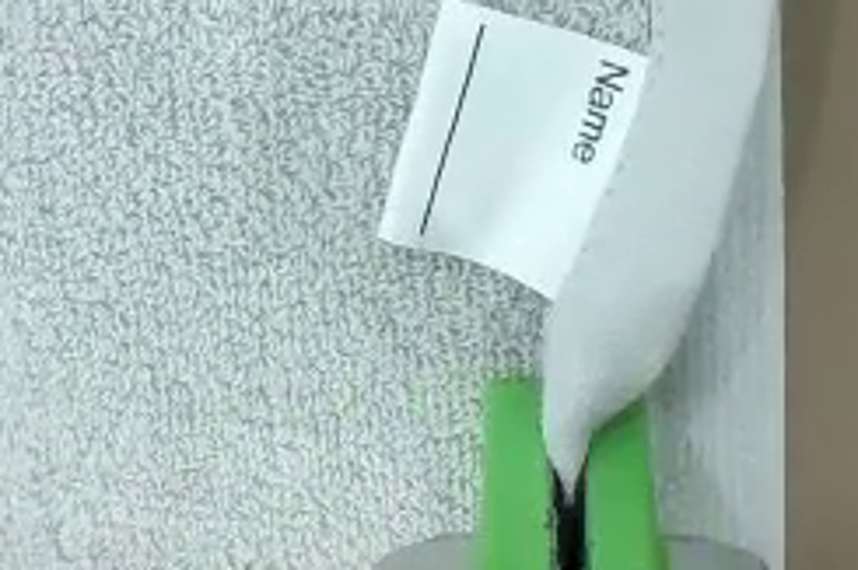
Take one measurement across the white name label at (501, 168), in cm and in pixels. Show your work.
Real size: about 3.1 cm
Endpoints: (471, 261), (550, 25)
Apparent size = sqrt((550 - 471)^2 + (261 - 25)^2) = 249 px
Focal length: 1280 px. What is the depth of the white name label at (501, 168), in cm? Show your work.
Depth = focal length * real size / apparent size = 1280 * 3.1 / 249 = 15.9 cm
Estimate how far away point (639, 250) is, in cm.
13.7
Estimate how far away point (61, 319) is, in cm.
17.7
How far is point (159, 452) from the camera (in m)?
0.179
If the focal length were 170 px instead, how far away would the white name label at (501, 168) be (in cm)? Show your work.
Depth = focal length * real size / apparent size = 170 * 3.1 / 249 = 2.1 cm
